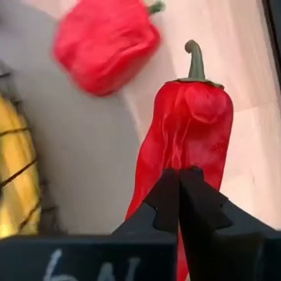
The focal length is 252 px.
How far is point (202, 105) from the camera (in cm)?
11.4
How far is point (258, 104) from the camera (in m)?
0.247
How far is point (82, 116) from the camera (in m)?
0.245
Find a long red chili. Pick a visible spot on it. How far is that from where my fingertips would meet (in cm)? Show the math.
Where the fingertips would meet: at (173, 183), depth ≈ 10.9 cm
Long red chili: at (186, 133), depth ≈ 11.3 cm
Forward = object depth - fingertip depth = 11.3 - 10.9 = 0.4 cm
Right of the fingertips ≈ 0.6 cm
Down from the fingertips ≈ -2.2 cm
Total distance = sqrt(forward^2 + right^2 + down^2) = sqrt(0.4^2 + 0.6^2 + (-2.2)^2) = 2.3 cm
